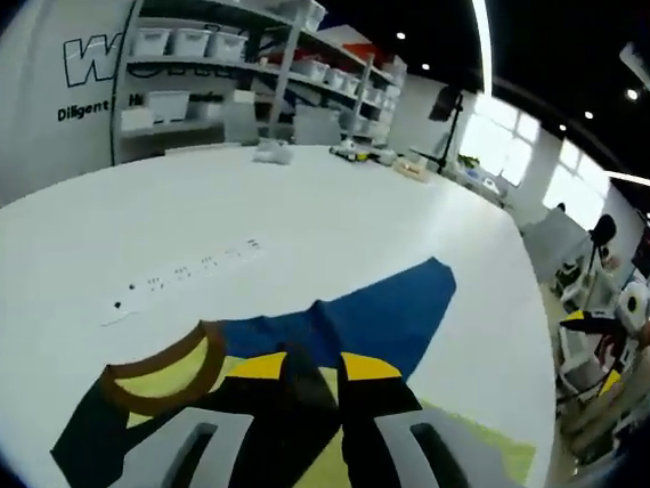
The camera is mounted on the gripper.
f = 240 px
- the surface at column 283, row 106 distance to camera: 2752 mm.
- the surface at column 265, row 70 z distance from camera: 1709 mm.
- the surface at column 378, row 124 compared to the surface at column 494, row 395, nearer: The surface at column 494, row 395.
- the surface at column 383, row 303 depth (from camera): 330 mm.
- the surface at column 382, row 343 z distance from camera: 267 mm.
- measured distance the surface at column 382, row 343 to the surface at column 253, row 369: 215 mm.
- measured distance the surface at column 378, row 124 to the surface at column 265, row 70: 2963 mm.
